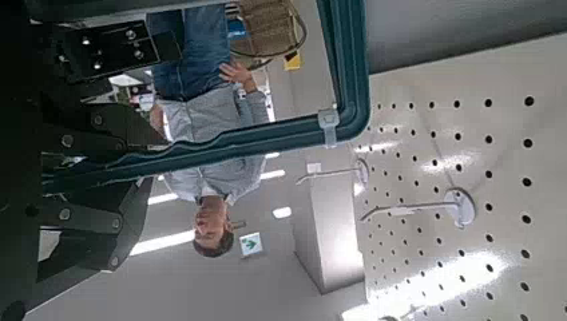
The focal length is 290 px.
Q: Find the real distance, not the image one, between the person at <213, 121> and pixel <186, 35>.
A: 14.9 in.
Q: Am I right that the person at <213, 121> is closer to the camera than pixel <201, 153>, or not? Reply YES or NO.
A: NO.
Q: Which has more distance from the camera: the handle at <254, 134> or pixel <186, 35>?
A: Pixel <186, 35>.
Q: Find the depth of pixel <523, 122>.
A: 7.9 in.
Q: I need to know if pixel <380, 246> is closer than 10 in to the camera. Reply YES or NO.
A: NO.
